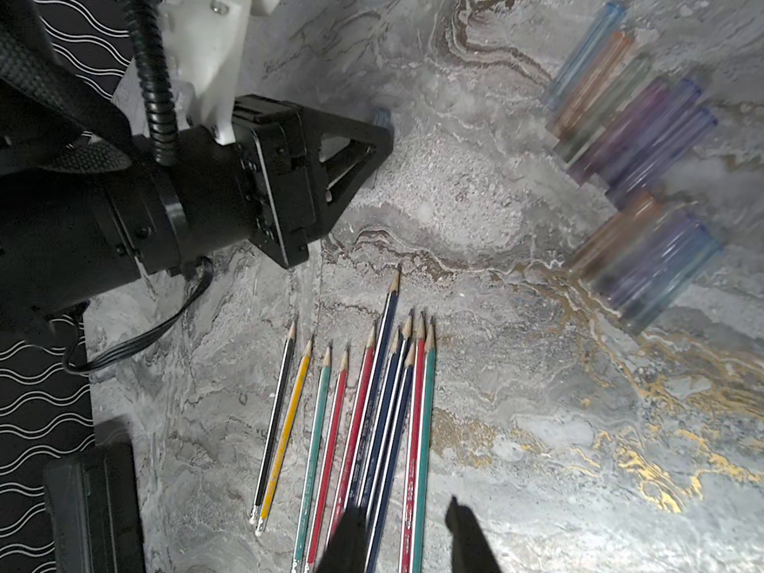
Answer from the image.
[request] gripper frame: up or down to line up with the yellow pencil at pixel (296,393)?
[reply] down
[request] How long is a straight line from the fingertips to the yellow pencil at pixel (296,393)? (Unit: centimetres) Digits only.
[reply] 25.8
